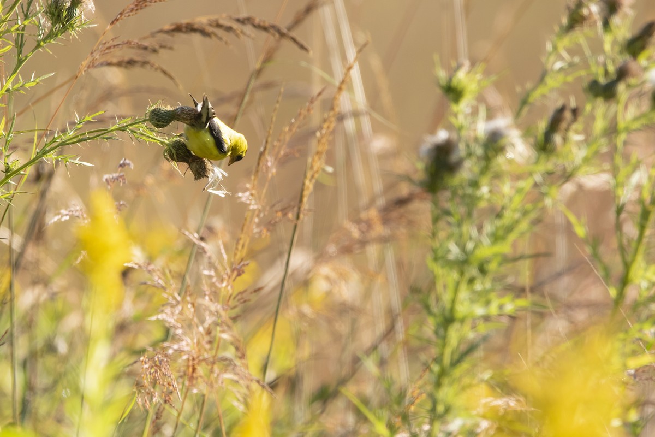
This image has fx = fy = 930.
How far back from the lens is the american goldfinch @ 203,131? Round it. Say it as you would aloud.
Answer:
thirty-five inches
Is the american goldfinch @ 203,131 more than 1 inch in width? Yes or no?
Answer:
yes
